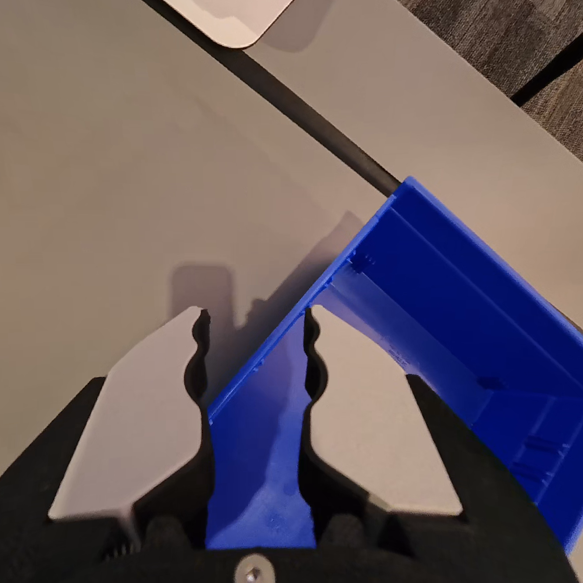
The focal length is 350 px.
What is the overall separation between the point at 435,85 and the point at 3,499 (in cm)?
45.1

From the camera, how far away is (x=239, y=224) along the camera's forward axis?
303mm

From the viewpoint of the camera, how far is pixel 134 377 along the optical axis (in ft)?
0.290

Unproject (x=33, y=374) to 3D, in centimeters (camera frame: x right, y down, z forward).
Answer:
(-18.8, 6.1, 23.5)

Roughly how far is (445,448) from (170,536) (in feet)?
0.186

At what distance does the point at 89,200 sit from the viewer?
10.79 inches

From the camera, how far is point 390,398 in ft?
0.287

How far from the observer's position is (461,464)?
7.1 centimetres

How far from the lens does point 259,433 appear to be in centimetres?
26.6

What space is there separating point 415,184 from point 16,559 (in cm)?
23.8

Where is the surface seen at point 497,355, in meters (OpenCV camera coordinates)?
(0.162, 0.054, 0.292)

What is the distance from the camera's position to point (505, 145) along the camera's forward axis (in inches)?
15.63

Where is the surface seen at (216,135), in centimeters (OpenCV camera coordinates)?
(-6.7, -13.0, 31.5)

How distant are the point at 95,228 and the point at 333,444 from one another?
268 mm

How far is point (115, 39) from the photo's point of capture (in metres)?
0.309

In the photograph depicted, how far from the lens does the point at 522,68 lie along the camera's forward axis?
149.7cm
